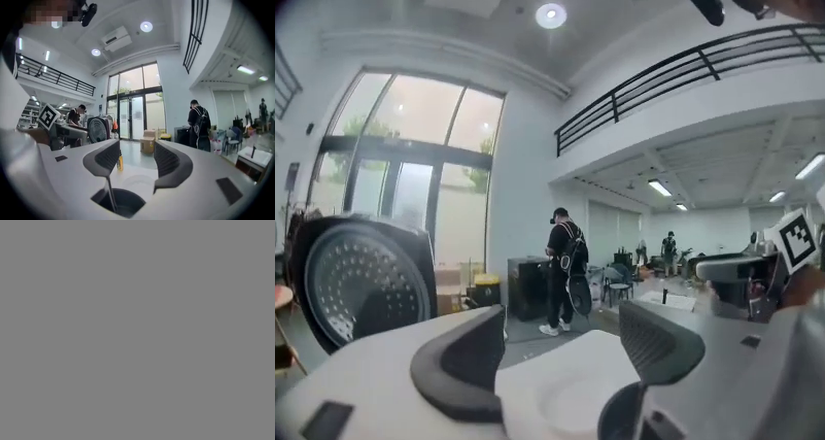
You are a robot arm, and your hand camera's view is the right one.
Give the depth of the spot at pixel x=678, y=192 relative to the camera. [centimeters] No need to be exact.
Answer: The estimated depth of the spot at pixel x=678, y=192 from the camera is 342 cm.
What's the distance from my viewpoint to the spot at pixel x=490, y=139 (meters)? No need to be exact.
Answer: The distance from the camera to the spot at pixel x=490, y=139 is 2.89 m.
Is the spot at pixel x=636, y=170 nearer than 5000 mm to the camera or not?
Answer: Yes
